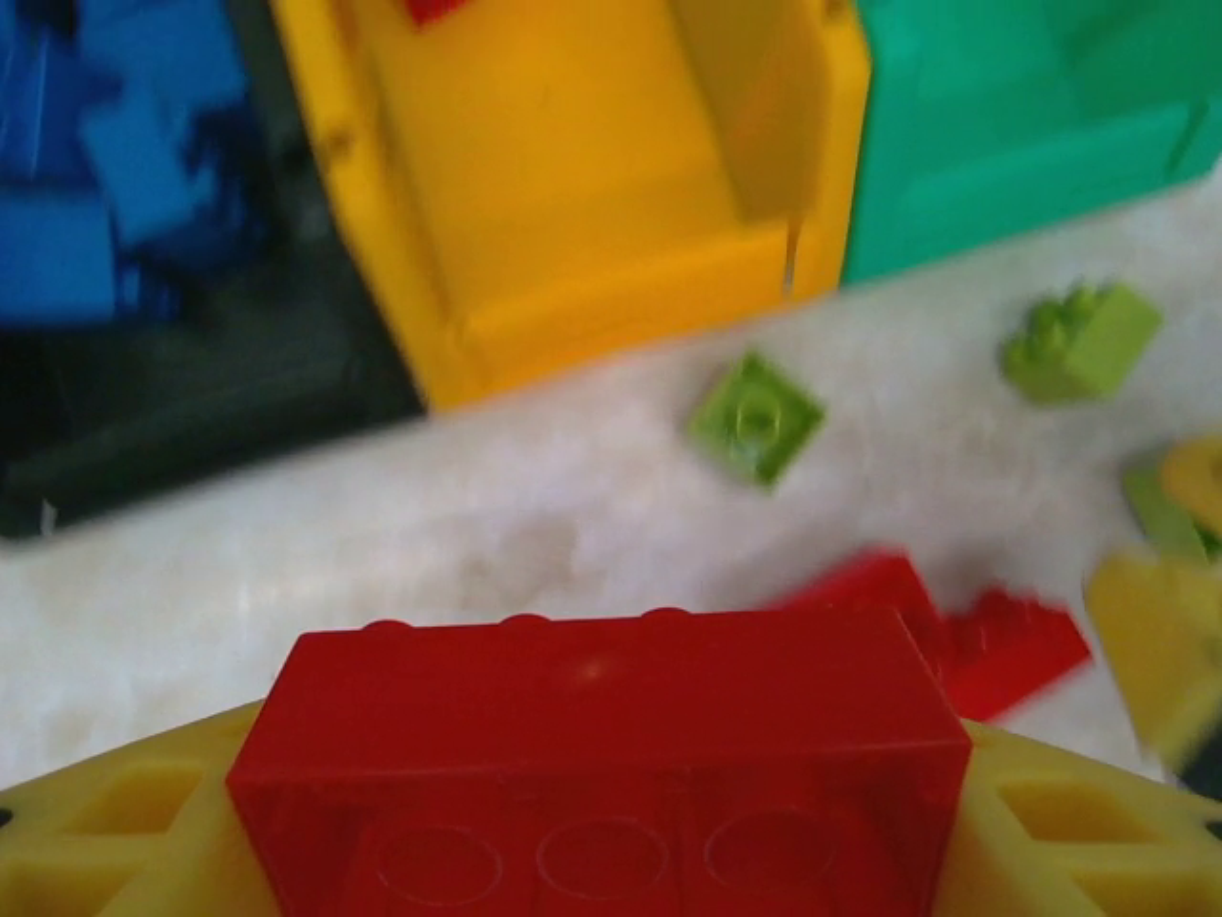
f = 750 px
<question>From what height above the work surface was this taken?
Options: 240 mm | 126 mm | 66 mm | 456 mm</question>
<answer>240 mm</answer>
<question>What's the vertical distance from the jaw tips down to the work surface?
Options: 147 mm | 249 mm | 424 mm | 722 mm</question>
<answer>147 mm</answer>
